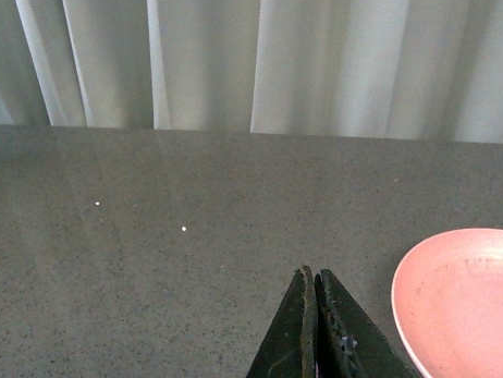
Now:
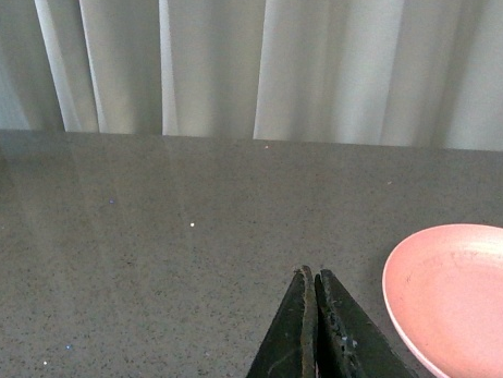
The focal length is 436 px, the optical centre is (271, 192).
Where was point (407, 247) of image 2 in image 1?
[418, 254]
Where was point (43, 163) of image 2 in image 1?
[26, 161]
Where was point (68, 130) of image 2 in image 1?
[53, 124]
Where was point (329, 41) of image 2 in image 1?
[330, 28]
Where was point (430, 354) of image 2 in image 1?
out of view
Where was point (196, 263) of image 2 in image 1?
[187, 272]
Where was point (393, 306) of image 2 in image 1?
[403, 322]
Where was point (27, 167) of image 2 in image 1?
[9, 165]
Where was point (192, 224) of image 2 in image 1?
[183, 229]
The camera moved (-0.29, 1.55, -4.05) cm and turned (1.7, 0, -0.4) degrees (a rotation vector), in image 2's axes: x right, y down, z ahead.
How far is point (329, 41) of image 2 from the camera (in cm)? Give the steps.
In image 1: (330, 28)
Lens distortion: small
Corrected for the turn = (330, 28) rotated by (-1.7, 0, 0.4) degrees = (330, 43)
Disparity in y = 43 - 41 = 2 px, too small to triangulate
Estimated depth ~ 65.4 cm
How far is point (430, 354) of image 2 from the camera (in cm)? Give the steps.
In image 1: out of view, so can't triangulate
Estimated depth ~ 36.2 cm
